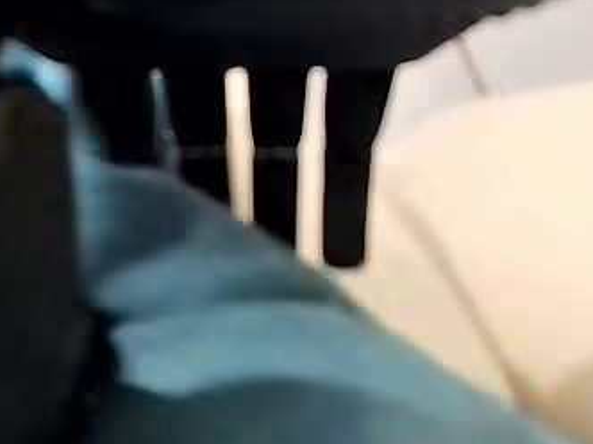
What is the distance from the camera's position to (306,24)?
68 mm

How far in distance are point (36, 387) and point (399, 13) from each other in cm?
8.7

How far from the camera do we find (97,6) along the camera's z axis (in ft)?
0.203

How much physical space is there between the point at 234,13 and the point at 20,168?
39mm

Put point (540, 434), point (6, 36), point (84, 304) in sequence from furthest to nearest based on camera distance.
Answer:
point (540, 434) → point (84, 304) → point (6, 36)

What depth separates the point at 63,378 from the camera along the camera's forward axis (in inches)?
4.08

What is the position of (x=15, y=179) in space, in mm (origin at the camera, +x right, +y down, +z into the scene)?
(-41, -6, 76)

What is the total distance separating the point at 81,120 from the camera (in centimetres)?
11.7

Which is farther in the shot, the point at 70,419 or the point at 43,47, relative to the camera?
the point at 70,419

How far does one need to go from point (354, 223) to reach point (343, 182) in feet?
0.052

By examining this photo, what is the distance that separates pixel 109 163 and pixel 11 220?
0.061m

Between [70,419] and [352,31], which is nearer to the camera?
[352,31]

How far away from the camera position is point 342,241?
0.509 ft

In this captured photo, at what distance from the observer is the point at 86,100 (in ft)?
0.366

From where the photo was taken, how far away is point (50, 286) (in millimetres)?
90

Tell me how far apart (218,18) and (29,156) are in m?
0.035

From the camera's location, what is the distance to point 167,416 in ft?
0.401

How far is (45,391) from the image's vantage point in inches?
3.90

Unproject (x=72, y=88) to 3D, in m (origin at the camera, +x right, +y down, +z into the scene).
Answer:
(-0.047, -0.028, 0.109)

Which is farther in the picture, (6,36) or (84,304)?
(84,304)

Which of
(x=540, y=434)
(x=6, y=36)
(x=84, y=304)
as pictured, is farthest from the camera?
(x=540, y=434)

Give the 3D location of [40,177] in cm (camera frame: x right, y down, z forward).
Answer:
(-3.9, -0.7, 8.0)
